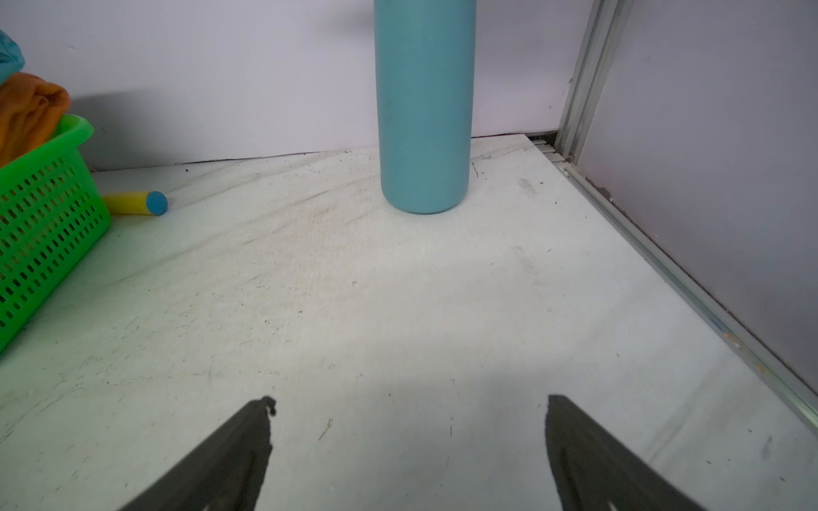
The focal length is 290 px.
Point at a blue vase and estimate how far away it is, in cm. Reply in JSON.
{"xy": [424, 30], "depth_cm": 22.5}
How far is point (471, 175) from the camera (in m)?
0.371
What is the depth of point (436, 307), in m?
0.227
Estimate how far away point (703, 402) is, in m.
0.172
